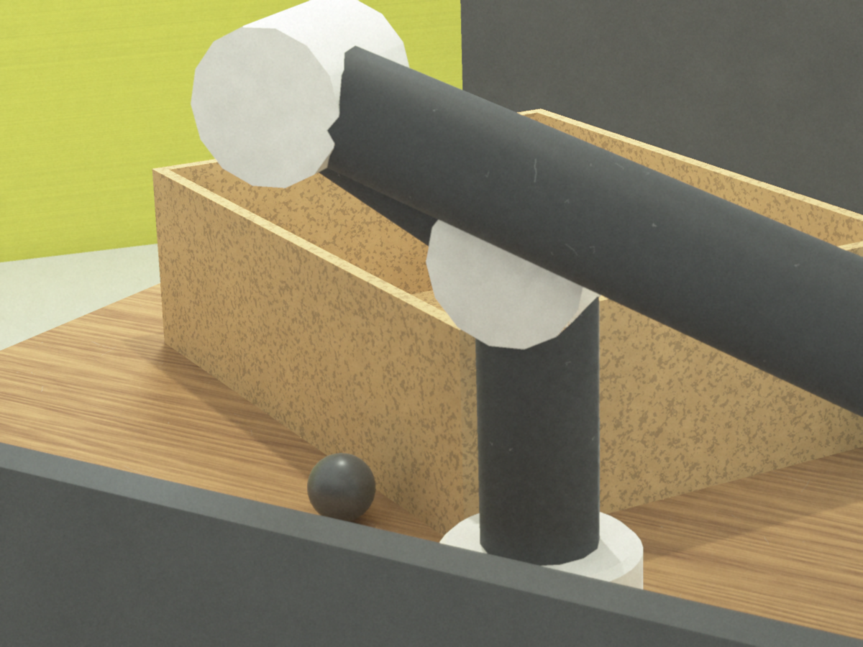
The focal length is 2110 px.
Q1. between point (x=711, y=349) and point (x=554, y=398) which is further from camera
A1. point (x=711, y=349)

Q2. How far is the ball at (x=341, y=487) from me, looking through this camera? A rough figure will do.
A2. 111 cm

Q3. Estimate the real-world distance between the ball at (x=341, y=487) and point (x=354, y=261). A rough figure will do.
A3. 38 cm

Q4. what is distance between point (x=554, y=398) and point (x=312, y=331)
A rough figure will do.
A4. 28 cm

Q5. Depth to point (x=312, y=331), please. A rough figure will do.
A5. 120 cm

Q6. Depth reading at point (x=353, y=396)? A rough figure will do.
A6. 117 cm

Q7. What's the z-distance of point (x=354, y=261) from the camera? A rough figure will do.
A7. 147 cm

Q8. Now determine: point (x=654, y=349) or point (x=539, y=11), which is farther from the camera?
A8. point (x=539, y=11)

